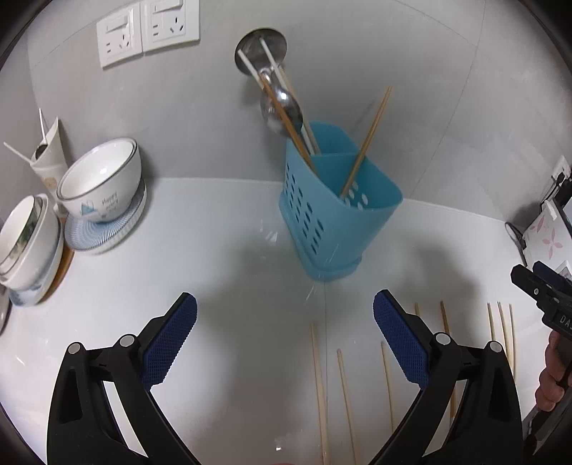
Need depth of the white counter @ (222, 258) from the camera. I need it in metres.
approximately 0.281 metres
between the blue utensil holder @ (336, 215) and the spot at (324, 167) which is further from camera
the spot at (324, 167)
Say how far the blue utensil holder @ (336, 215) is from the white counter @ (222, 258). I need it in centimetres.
approximately 16.5 centimetres
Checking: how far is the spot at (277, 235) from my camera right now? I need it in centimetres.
approximately 31.0 centimetres
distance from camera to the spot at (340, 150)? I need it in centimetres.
approximately 27.3 centimetres
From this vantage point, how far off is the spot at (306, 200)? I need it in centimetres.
approximately 23.2 centimetres
